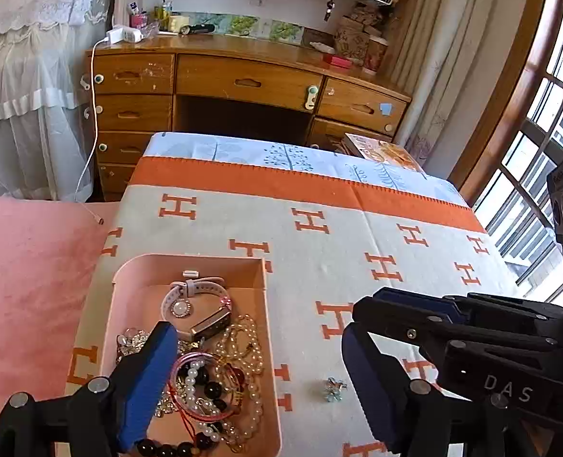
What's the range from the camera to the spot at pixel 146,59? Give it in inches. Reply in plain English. The distance from the camera to the spot at pixel 146,59 is 31 in.
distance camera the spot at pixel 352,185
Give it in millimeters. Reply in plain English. The spot at pixel 352,185 sits 486 mm from the camera.
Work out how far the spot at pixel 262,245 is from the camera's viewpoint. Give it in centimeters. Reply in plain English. The z-distance from the camera to the spot at pixel 262,245 is 34 cm.
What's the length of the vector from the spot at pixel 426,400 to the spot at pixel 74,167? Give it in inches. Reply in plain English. The distance of the spot at pixel 426,400 from the spot at pixel 74,167 is about 51 in.
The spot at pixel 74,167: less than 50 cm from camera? no
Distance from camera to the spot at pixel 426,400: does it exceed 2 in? yes
